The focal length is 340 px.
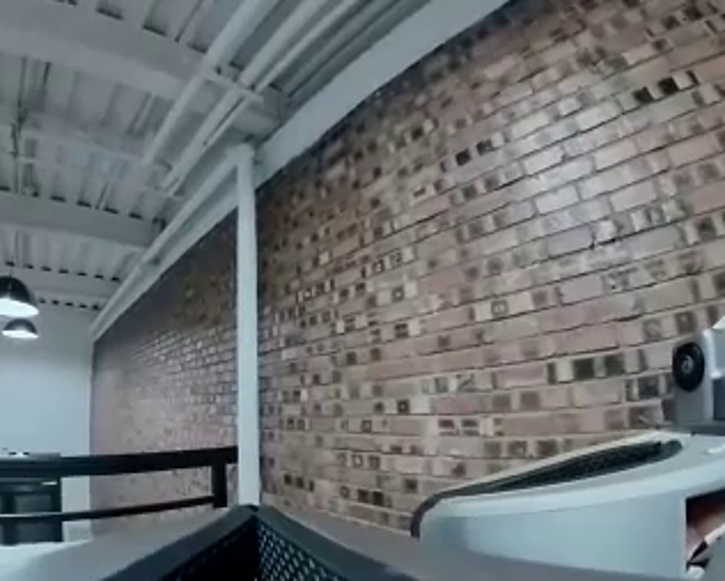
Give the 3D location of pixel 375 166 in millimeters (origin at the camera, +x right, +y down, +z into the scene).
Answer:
(61, -482, 1378)

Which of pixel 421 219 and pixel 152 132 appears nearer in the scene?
pixel 421 219

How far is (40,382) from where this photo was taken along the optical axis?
13.114 feet

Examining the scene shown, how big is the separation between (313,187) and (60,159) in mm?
2102

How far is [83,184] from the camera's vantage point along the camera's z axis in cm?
229.6

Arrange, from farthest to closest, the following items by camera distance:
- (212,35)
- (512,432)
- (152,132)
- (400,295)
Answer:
(152,132)
(212,35)
(400,295)
(512,432)

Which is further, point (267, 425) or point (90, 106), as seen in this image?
point (90, 106)

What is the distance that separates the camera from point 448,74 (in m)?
1.218

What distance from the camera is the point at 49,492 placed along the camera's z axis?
385.6 cm

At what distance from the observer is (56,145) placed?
5.987 feet

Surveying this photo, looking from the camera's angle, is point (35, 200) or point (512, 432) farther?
point (35, 200)

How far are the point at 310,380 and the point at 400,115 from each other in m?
1.096

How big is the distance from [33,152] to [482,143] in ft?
9.404

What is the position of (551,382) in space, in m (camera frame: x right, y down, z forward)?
(0.485, 0.214, 0.861)

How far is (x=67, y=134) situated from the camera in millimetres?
1587

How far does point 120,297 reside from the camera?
350.4cm

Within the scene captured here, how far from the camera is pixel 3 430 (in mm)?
3302

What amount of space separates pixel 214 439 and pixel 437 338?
1.482 metres

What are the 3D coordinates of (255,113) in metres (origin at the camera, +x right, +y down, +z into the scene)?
(-0.531, -0.987, 1.776)

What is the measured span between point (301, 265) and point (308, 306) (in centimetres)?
20.2

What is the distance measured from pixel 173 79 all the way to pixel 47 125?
971 mm

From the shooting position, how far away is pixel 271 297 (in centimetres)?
165.9

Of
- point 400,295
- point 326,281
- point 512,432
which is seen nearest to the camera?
point 512,432
